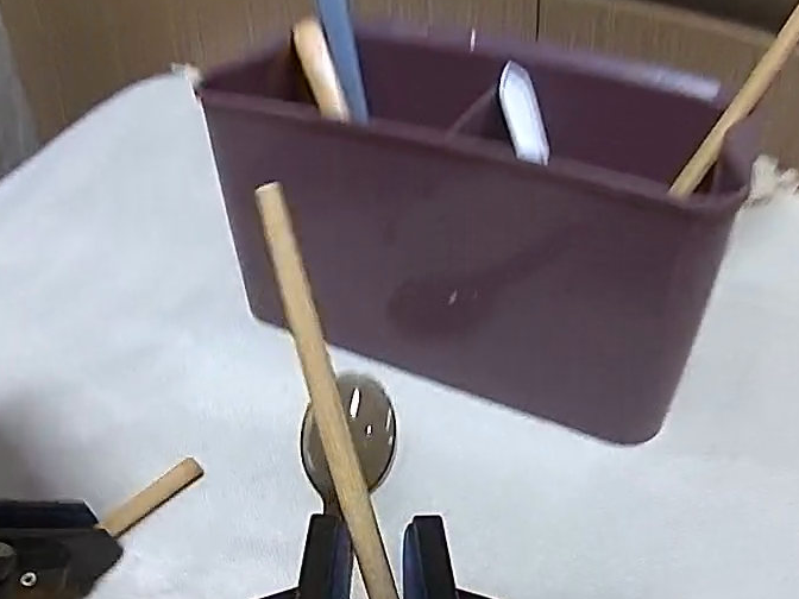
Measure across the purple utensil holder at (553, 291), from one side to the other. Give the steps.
Real size ≈ 13.1 cm
Edges: (395, 365), (508, 41)
Size in pixels = √((508 - 395)² + (365 - 41)²) = 343 px
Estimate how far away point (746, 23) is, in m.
0.310
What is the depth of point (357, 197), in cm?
23.5
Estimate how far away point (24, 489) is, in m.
0.253
